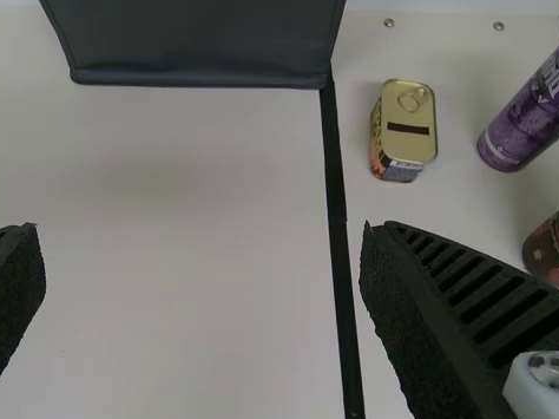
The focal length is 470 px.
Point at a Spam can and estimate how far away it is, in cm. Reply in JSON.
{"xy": [403, 117], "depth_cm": 47.0}
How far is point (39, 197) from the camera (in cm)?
47.4
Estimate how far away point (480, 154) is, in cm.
50.3
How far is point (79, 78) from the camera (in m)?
0.526
